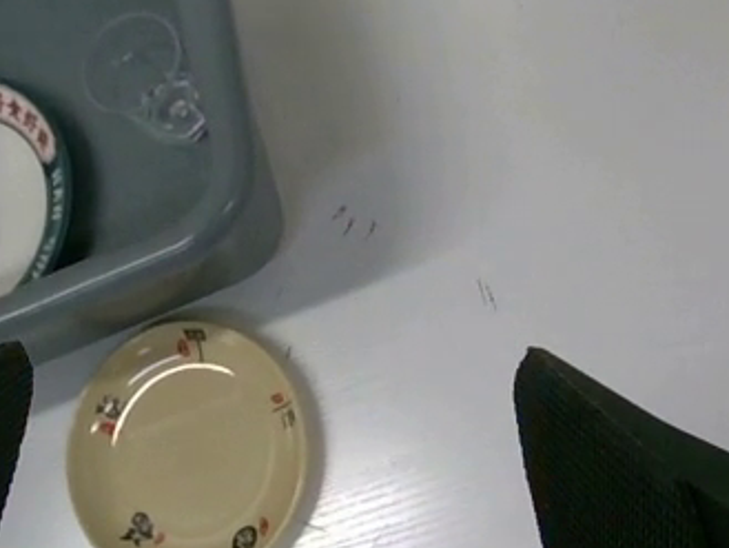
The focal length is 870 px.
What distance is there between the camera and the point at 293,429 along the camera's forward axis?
0.482 m

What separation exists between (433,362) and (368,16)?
220 mm

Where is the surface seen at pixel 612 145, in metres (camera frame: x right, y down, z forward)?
(0.136, -0.071, 0.486)

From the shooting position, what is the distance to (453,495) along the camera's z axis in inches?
18.38

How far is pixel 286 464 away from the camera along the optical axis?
0.482 meters

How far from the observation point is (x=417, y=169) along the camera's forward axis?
1.680 ft

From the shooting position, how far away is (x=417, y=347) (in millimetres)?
489

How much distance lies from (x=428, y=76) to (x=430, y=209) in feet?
0.273

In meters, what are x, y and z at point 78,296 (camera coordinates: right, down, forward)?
(-0.130, 0.010, 0.388)

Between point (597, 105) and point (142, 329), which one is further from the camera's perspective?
point (142, 329)

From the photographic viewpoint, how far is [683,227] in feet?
1.533

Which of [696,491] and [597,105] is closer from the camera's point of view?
[696,491]

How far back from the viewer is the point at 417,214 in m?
0.506

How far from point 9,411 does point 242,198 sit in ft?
0.809

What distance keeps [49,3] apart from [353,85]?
9.58 inches

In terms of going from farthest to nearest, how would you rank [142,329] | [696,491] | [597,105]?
1. [142,329]
2. [597,105]
3. [696,491]

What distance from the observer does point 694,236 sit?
465 mm

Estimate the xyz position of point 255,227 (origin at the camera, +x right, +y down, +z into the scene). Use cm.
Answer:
(-6.0, -2.6, 47.6)

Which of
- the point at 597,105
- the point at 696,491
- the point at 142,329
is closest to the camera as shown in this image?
the point at 696,491

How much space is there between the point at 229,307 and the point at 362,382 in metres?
0.096

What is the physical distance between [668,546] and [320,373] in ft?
1.364

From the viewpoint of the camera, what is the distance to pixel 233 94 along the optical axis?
388 millimetres

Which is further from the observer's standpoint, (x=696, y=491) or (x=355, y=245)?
(x=355, y=245)
